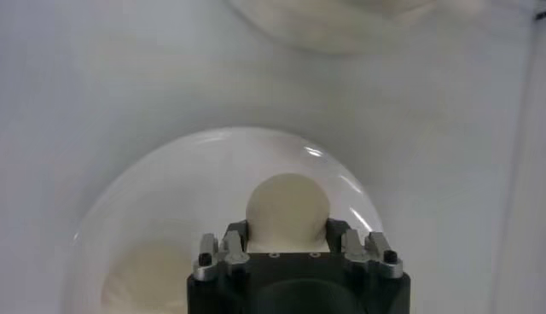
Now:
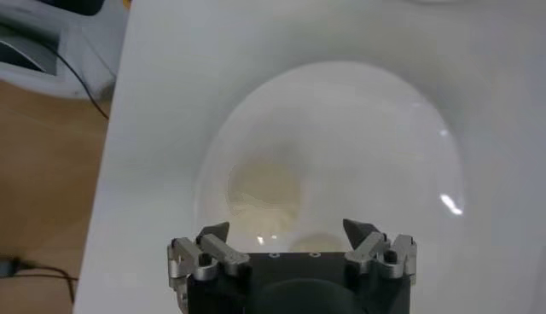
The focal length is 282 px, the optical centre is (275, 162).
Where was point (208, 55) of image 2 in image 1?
[80, 126]
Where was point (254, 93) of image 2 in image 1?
[127, 170]
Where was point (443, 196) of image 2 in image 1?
hidden
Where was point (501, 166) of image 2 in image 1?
[433, 217]
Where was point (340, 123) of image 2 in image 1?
[243, 190]
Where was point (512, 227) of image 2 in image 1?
[451, 280]
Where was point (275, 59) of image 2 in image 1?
[162, 124]
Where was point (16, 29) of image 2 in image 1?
out of view
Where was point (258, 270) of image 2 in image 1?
on the gripper
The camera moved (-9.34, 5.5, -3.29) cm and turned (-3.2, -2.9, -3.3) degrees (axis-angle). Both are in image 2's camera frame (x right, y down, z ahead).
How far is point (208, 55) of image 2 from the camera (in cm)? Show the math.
Match in image 1: (80, 126)
Lens distortion: small
With the camera's turn undone = (80, 126) rotated by (3.2, 2.9, 3.3) degrees = (101, 101)
Disparity in x = 101 - 208 = -107 px
Pixels from centre = 101 - 275 = -174 px
Depth = (focal length * move right - pixels from centre * move ahead) / disparity = (282 * (-9.34) - (-174) * (-3.29)) / (-107) = (-2633.88 - 572.46) / (-107) = -3206.34 / (-107) = 30.0 cm
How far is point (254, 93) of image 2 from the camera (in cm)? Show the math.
Match in image 1: (127, 170)
Lens distortion: small
With the camera's turn undone = (127, 170) rotated by (3.2, 2.9, 3.3) degrees = (145, 146)
Disparity in x = 145 - 254 = -109 px
Pixels from centre = 145 - 275 = -130 px
Depth = (focal length * move right - pixels from centre * move ahead) / disparity = (282 * (-9.34) - (-130) * (-3.29)) / (-109) = (-2633.88 - 427.7) / (-109) = -3061.58 / (-109) = 28.1 cm
